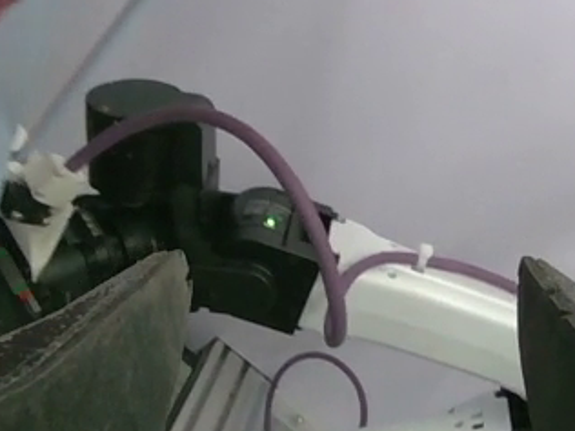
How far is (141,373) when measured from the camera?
122 millimetres

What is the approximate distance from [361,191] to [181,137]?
15.11 inches

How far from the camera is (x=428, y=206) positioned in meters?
0.80

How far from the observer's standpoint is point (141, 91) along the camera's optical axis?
45.8cm

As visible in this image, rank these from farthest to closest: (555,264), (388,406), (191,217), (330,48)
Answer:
(388,406) → (555,264) → (330,48) → (191,217)

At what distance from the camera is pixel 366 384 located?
90.4 centimetres

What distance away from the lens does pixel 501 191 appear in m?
0.78

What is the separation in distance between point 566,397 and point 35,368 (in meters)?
0.07

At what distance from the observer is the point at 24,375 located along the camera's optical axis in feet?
0.30

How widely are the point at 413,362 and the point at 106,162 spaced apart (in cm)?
52.9

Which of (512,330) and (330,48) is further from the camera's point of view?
(330,48)

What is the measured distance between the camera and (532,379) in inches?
5.02

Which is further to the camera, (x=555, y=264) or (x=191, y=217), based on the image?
(x=555, y=264)

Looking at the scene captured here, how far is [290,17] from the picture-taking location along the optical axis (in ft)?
2.43

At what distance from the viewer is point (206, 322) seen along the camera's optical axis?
2.996 feet

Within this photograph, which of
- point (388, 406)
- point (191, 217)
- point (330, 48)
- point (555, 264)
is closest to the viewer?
point (191, 217)

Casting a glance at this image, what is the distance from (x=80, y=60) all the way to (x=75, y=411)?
74.4 centimetres

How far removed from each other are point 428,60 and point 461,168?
11.5 cm

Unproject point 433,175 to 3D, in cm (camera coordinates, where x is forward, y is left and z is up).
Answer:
(78.5, -15.0, 4.1)

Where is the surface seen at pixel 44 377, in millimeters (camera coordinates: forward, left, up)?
(90, 26, -18)

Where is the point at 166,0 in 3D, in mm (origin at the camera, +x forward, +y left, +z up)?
(755, 112, 204)

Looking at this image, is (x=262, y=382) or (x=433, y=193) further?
(x=262, y=382)

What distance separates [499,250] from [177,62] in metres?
0.38
